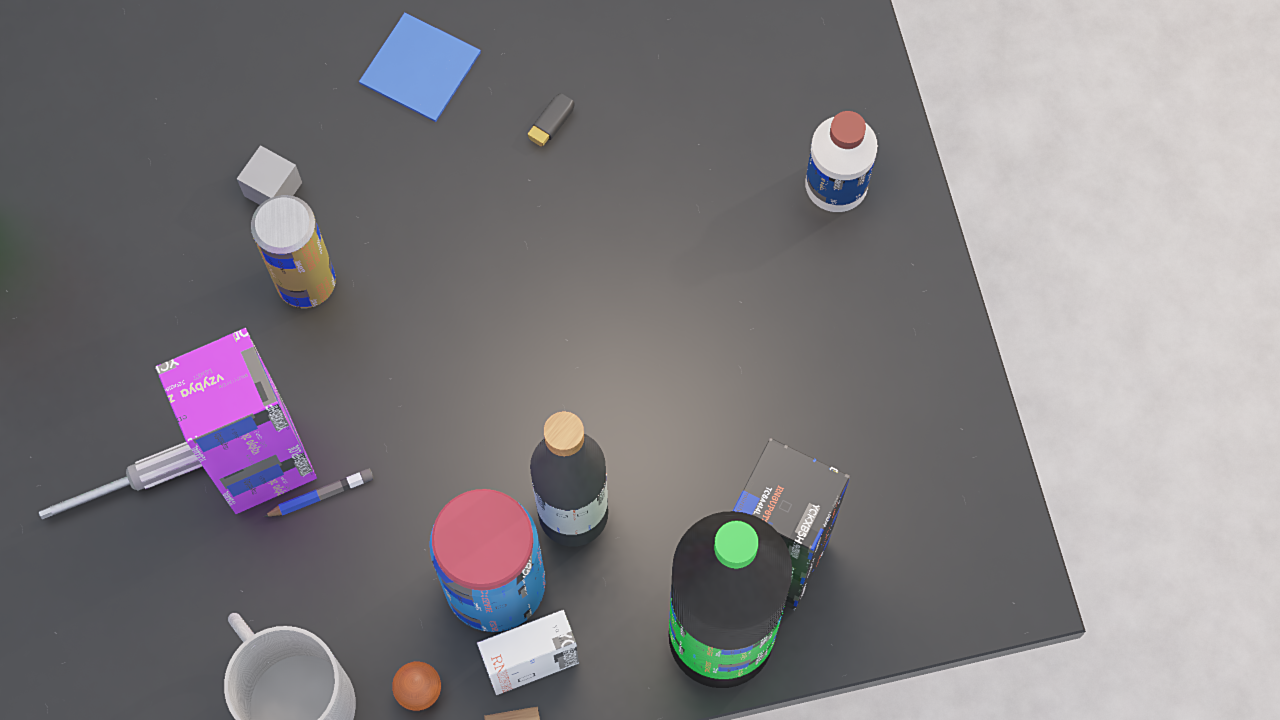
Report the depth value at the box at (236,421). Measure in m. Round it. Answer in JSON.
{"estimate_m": 1.6}

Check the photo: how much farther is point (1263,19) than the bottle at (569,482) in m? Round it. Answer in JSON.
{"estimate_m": 1.3}

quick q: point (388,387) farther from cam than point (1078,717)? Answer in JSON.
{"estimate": false}

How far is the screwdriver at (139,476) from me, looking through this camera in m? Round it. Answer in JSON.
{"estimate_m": 1.8}

